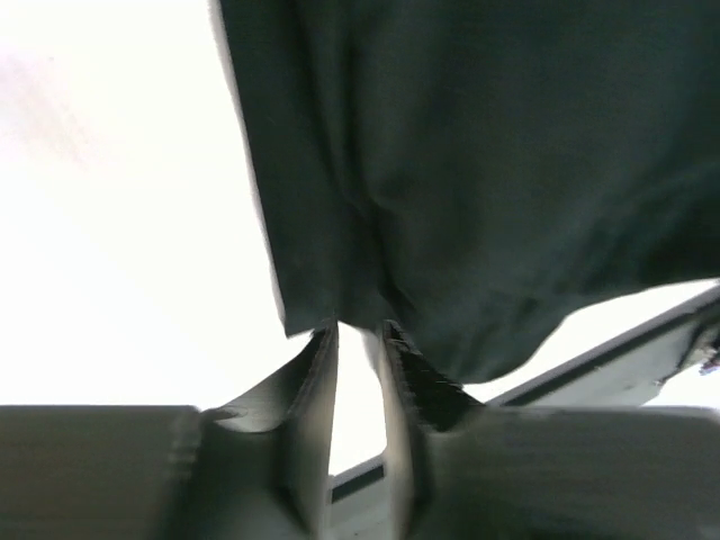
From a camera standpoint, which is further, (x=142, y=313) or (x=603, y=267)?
(x=603, y=267)

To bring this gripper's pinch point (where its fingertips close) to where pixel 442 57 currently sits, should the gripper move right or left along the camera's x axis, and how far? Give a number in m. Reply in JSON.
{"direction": "right", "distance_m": 0.026}

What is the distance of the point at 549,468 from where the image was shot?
3.0 centimetres

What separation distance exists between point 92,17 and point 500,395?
31.1cm

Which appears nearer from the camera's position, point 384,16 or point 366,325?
point 384,16

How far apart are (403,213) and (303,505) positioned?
111 millimetres

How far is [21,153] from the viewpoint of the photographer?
0.114m

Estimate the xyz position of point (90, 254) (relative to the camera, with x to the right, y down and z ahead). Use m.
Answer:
(-0.084, -0.009, 0.138)

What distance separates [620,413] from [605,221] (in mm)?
210

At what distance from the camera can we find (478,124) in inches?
5.51

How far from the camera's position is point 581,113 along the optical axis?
0.497ft

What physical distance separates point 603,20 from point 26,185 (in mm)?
176

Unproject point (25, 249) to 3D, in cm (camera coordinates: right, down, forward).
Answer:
(-9.8, -1.0, 12.9)

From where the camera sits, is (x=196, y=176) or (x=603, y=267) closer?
(x=196, y=176)

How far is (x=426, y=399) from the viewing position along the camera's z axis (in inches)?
3.16

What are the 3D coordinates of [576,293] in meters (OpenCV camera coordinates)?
(0.125, 0.006, 0.248)

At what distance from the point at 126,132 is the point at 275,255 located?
0.207 ft

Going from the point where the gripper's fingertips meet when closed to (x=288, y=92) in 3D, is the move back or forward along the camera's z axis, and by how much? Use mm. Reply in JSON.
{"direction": "back", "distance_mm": 26}

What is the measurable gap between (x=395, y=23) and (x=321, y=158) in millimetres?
44

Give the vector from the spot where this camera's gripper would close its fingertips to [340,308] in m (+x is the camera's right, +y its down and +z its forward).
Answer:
(-0.005, -0.006, 0.040)

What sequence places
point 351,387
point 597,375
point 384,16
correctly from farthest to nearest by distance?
point 597,375 > point 351,387 > point 384,16

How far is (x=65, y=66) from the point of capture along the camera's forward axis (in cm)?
10.7

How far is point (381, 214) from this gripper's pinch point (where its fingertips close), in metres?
0.043

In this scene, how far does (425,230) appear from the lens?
16.4cm

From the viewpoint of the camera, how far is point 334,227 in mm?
159

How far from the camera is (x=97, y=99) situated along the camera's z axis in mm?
113

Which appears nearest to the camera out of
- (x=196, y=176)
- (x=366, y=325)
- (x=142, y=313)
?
(x=196, y=176)
